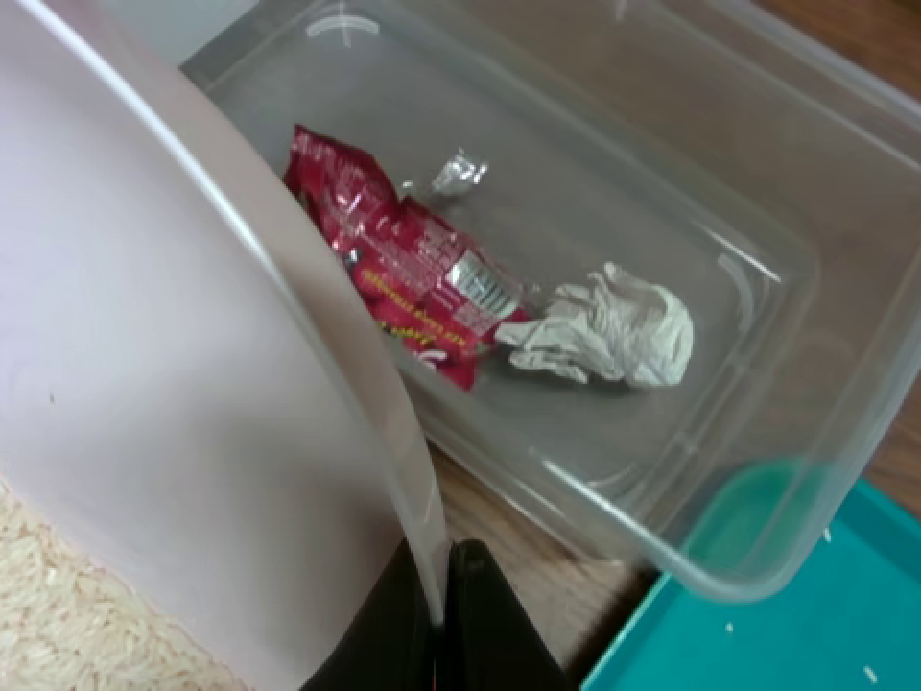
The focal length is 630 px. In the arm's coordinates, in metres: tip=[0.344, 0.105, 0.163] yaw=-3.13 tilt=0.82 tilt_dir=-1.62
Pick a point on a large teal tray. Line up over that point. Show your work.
Large teal tray: pixel (850, 632)
Where the gripper would land: (413, 578)
Offset right in the image ≈ 0.178 m
Offset up in the image ≈ -0.020 m
Image right, in the arm's axes = (cos(yaw), sin(yaw)) = (cos(-3.13), sin(-3.13)) = (-1.000, -0.012)
Image up, in the arm's axes = (-sin(yaw), cos(yaw)) = (0.012, -1.000)
Move = offset right × image right + offset up × image up = 0.178 × (-1.000, -0.012) + (-0.020) × (0.012, -1.000) = (-0.178, 0.018) m
New position = tip + move = (0.344, 0.105) + (-0.178, 0.018) = (0.166, 0.123) m
Distance to move = √((-0.178)² + 0.018²) = 0.179 m
Lined up before the move (within 0.02 m)? 0.179 ≥ 0.02, so no
